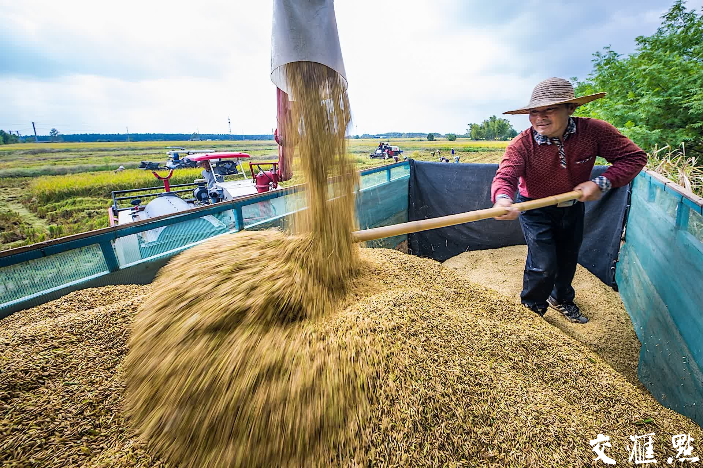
- From where the camera stands, is the black tarp or the straw hat closer?
1: the straw hat 2: the black tarp
- 1: the straw hat
- How distant is the black tarp at column 496, row 234 from the straw hat at column 554, row 95?
1: 352 cm 2: 164 cm
- 2: 164 cm
- What is the longest dimension of the straw hat?
1: 46 cm 2: 98 cm
- 1: 46 cm
